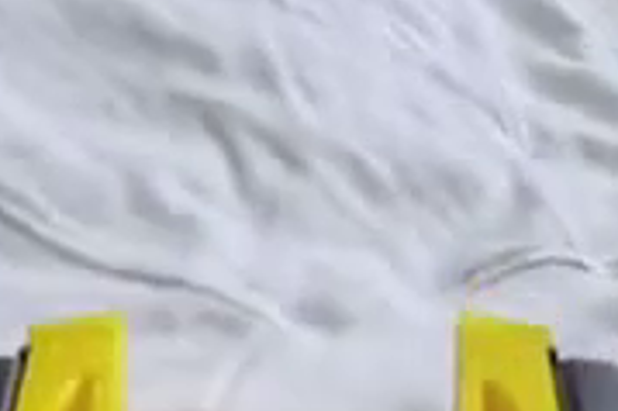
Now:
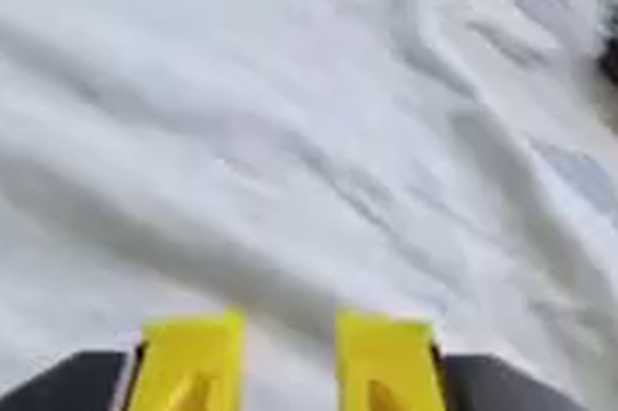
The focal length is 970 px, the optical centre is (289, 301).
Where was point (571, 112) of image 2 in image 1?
out of view
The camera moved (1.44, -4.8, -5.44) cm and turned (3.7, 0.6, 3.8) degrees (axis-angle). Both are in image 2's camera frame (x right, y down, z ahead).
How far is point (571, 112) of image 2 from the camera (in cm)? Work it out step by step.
Same point in image 1: out of view, so can't triangulate
Depth by eye ≈ 103.6 cm
